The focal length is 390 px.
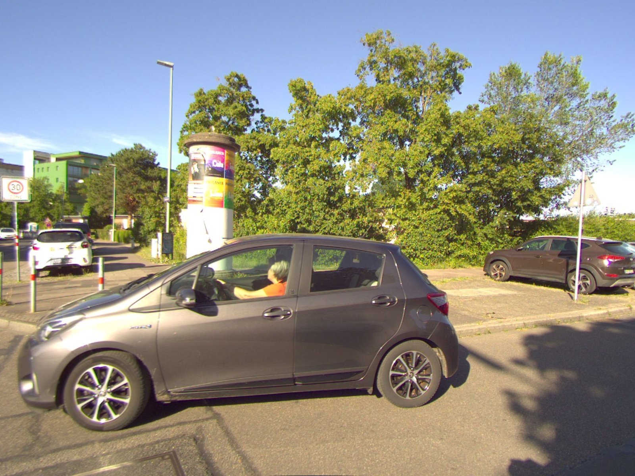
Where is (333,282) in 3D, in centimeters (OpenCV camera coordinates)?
(13, 36, 332)

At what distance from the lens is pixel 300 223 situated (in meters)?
17.0

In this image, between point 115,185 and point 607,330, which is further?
point 115,185

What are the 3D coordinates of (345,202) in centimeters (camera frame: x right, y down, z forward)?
(120, -149, 1680)

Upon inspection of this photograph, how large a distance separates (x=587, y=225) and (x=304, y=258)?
74.5 ft

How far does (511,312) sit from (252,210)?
12986 millimetres

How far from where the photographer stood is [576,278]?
38.1ft

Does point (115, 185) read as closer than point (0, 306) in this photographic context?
No

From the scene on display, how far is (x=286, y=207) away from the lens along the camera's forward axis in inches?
675

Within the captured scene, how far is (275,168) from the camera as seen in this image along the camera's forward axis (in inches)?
796

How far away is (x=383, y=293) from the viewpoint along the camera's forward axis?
11.2 ft

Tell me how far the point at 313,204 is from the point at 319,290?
1359 centimetres

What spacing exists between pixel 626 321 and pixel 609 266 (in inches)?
158

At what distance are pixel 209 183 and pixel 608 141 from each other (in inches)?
684

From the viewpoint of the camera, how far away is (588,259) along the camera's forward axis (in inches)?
445

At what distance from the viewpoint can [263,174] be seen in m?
21.7

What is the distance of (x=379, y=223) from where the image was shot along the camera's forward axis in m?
18.4

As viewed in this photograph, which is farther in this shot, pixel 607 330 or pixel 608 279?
pixel 608 279

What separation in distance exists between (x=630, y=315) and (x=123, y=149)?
5532 cm

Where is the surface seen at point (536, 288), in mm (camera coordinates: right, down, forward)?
(6195, 1361, 11050)

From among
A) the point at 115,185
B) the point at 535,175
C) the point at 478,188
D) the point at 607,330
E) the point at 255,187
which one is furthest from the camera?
the point at 115,185

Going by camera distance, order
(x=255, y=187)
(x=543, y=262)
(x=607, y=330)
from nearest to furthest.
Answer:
1. (x=607, y=330)
2. (x=543, y=262)
3. (x=255, y=187)

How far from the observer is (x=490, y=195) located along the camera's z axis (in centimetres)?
1840
